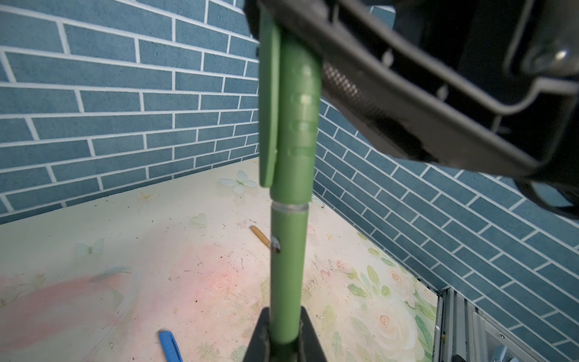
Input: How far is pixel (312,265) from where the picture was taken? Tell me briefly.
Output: In camera coordinates, pixel (312,265) has a depth of 50.4 centimetres.
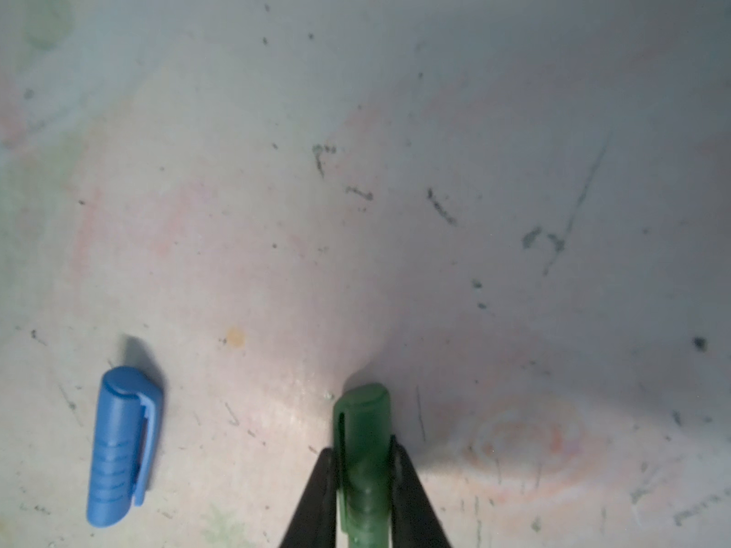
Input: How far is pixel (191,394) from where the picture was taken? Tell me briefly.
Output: In camera coordinates, pixel (191,394) has a depth of 9.8 centimetres.
